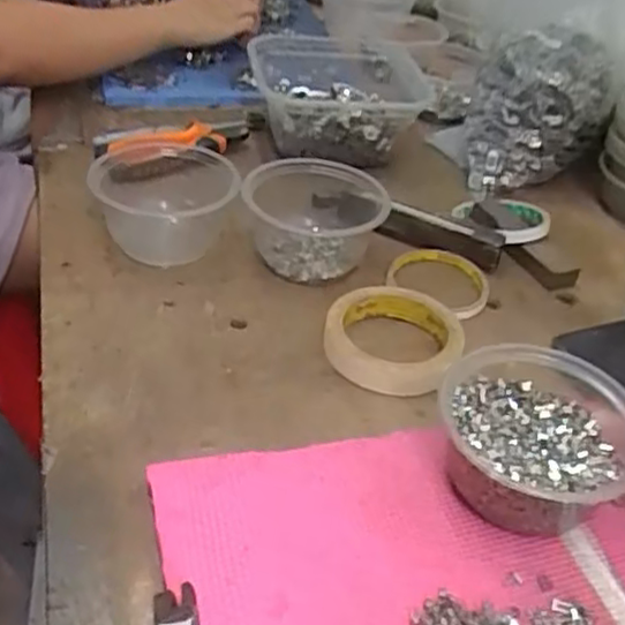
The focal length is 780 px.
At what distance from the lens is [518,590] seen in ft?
1.33

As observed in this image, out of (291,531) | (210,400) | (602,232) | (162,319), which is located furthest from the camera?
(602,232)

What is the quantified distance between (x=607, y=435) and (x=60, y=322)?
372 millimetres

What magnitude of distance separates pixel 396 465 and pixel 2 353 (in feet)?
2.57

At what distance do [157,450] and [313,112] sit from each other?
39.8 centimetres

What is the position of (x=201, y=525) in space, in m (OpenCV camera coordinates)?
(-0.060, 0.115, 0.417)

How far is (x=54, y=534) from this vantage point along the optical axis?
1.362ft

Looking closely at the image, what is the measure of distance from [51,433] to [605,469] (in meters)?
0.33

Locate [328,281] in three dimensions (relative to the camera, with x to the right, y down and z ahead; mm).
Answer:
(12, -24, 615)

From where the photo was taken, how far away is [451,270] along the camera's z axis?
661mm

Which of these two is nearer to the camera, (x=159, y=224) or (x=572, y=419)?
(x=572, y=419)

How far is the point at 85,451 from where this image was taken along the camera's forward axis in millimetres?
466

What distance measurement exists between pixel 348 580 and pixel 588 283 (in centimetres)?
35.8

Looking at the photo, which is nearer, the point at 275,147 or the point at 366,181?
the point at 366,181

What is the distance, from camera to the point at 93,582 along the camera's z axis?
0.40 meters

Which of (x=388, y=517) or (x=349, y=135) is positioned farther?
(x=349, y=135)

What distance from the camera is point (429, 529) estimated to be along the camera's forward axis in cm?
43.3

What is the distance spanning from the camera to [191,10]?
968 mm

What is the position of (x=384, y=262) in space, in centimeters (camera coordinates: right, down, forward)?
(5.9, -4.1, 63.2)

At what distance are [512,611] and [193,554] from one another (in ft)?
0.55

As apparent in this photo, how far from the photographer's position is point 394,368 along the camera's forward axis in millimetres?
531

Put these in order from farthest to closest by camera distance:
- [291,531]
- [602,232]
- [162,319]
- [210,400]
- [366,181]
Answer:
[602,232]
[366,181]
[162,319]
[210,400]
[291,531]

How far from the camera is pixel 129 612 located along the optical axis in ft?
1.27
